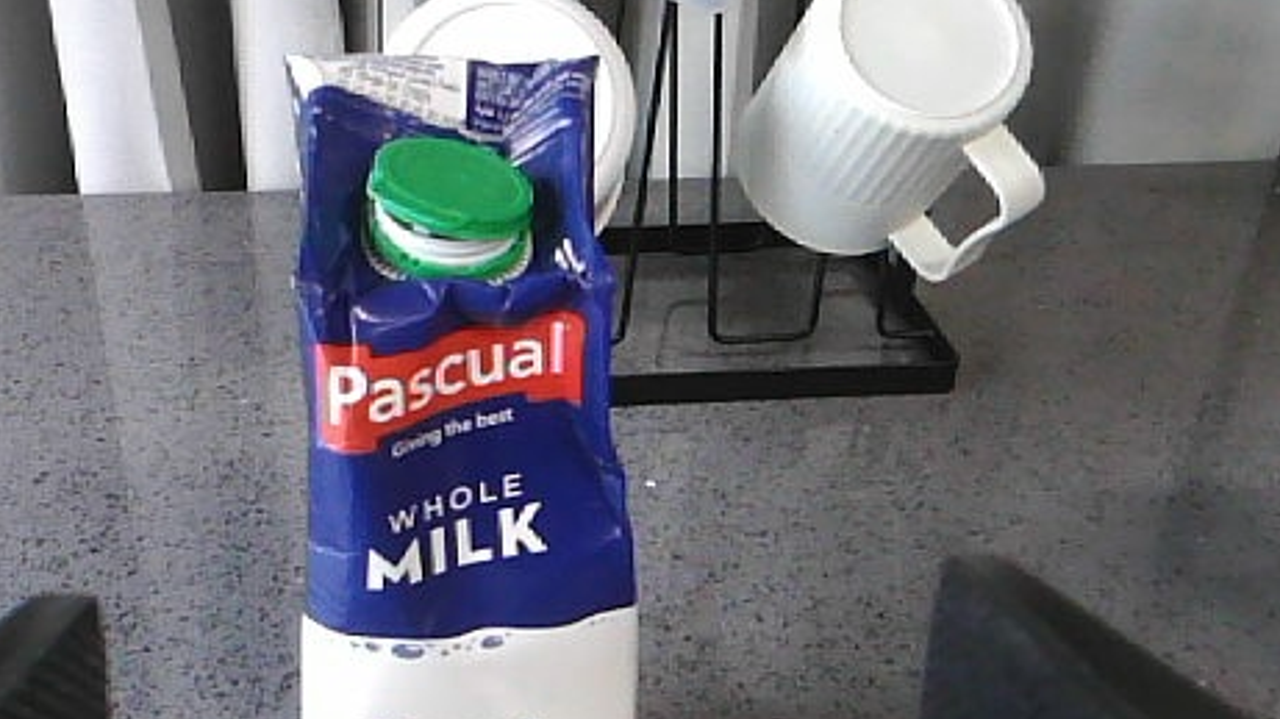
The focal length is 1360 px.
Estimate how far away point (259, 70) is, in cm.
64.8
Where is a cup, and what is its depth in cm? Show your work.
Position in the image: (892, 87)
Edge pixels: (790, 42), (1039, 198)
Apparent span = √((1039 − 790)² + (198 − 42)²) = 294 px
Real span ≈ 9.8 cm
Distance from the camera = focal length × real span / apparent span = 1360 × 9.8 / 294 = 45.3 cm
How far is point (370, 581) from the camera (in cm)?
25.3
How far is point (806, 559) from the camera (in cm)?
44.7
